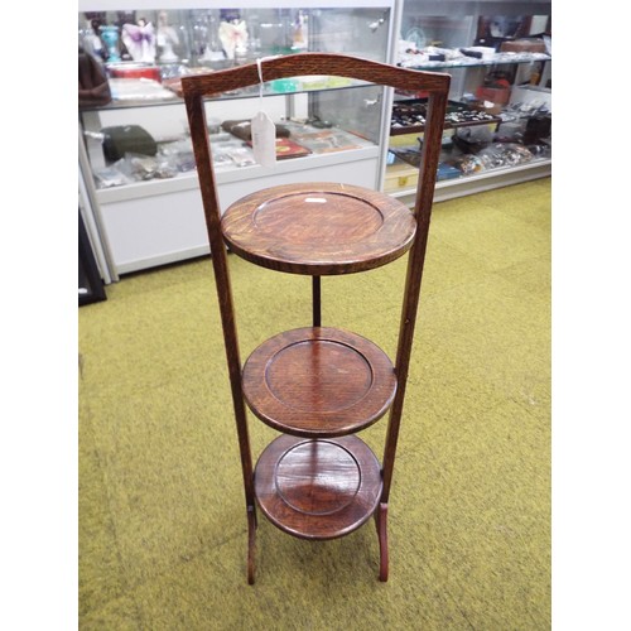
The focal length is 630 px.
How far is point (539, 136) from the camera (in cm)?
258.2
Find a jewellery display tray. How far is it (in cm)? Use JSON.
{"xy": [418, 115], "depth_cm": 215.0}
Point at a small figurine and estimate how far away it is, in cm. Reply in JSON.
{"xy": [167, 38], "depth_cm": 171.1}
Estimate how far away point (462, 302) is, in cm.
166.2
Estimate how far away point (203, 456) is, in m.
1.231
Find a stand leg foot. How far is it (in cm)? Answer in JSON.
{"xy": [383, 540], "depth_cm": 104.0}
